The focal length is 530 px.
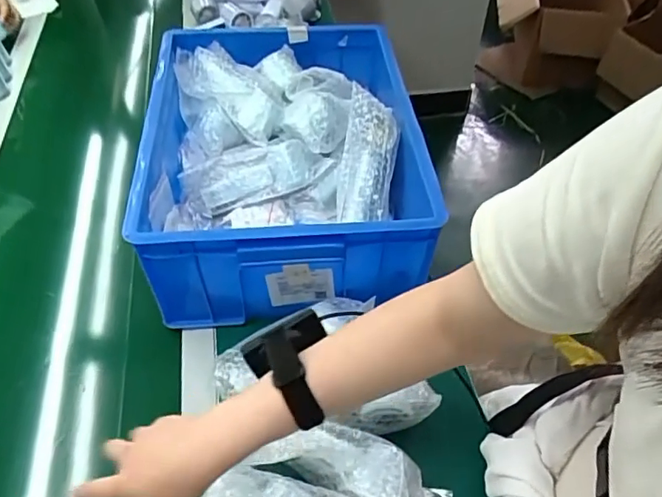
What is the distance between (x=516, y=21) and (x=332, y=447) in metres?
2.30

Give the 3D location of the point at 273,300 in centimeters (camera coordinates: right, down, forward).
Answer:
(-7.1, 6.7, 66.5)

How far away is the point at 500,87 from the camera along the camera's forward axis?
2352 mm

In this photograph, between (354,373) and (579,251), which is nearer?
(579,251)

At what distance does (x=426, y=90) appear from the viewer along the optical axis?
2181 mm

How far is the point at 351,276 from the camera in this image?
63.8 cm

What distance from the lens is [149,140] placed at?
71.3 cm

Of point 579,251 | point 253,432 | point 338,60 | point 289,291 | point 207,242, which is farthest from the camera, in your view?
point 338,60

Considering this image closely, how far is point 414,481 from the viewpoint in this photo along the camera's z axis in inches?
20.15

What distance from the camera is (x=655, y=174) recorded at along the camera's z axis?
211 mm

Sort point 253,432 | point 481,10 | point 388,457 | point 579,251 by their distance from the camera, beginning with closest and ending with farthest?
point 579,251, point 253,432, point 388,457, point 481,10

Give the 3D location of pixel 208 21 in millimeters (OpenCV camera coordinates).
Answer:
(-254, -467, 1178)

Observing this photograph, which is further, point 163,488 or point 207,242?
point 207,242

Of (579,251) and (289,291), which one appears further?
(289,291)

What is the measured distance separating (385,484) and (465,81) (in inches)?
81.43

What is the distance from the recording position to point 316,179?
0.74 meters

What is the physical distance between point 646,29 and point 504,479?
2.08 m

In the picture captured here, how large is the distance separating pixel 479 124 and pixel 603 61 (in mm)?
484

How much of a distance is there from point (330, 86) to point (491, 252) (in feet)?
1.67

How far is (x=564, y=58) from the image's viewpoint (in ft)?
7.23

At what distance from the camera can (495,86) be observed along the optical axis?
2.35 metres

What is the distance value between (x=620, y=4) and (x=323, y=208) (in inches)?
82.90

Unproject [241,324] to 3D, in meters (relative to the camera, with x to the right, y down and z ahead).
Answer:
(-0.114, 0.099, 0.675)
